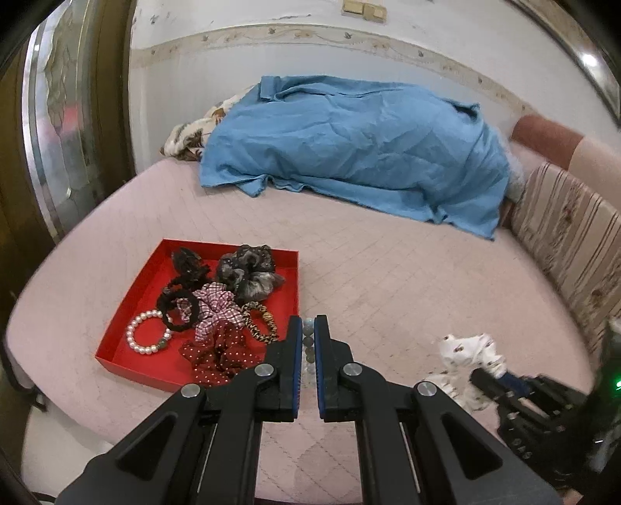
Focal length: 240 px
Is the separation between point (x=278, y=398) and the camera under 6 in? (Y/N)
Y
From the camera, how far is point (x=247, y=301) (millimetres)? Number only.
303
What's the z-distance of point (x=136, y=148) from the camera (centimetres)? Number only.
87.4
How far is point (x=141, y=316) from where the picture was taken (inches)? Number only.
10.1
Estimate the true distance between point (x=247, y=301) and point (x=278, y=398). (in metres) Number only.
0.248
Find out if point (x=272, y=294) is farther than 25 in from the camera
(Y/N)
N
